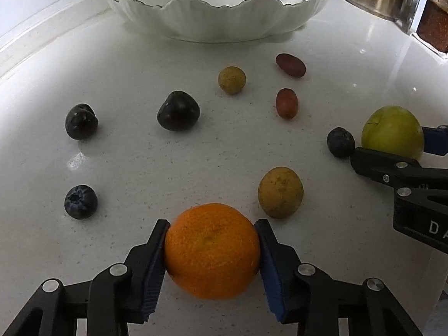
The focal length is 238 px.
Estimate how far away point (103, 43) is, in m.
0.258
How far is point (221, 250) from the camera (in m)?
0.087
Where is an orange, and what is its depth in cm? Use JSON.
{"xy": [212, 252], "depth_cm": 8.7}
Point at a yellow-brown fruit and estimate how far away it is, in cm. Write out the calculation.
Location: (280, 192)
Edge pixels: (263, 210), (298, 175)
Span in pixels = sqrt((298 - 263)^2 + (210 - 175)^2) = 49 px
Physical span: about 2.6 cm
Distance from the camera = focal length * physical span / span in pixels = 238 * 2.6 / 49 = 12.6 cm
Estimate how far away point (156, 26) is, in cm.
19.5
